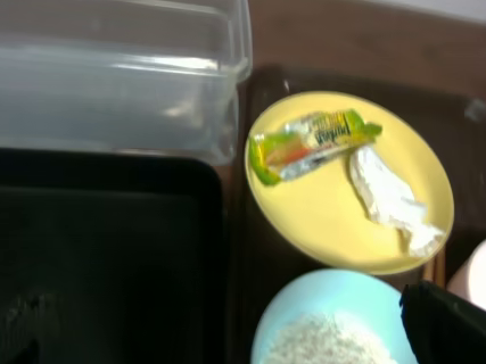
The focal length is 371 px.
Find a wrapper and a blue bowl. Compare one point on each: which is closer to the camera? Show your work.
Wrapper: at (312, 143), depth ≈ 33.7 cm
Blue bowl: at (330, 330), depth ≈ 25.7 cm
Comparison: 25.7 < 33.7
Answer: blue bowl
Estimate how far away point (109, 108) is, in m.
0.337
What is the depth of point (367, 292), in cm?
25.3
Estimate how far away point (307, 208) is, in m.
0.314
